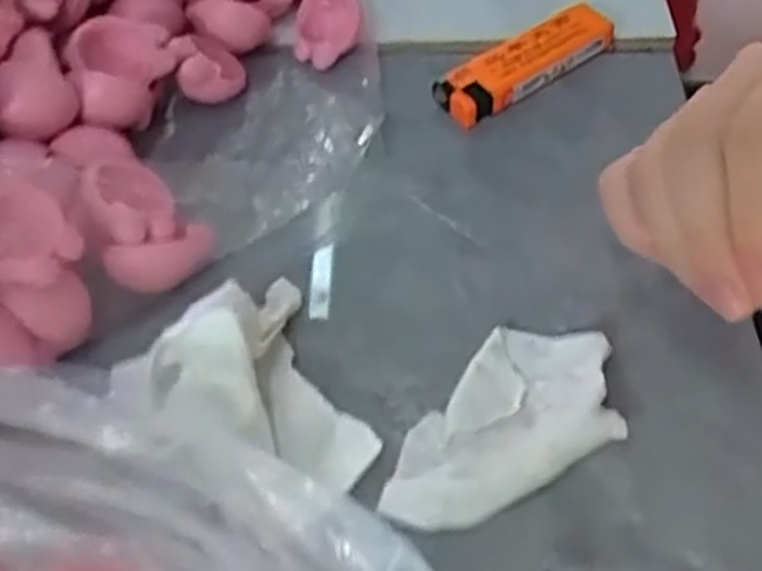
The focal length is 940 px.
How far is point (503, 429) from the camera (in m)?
0.272
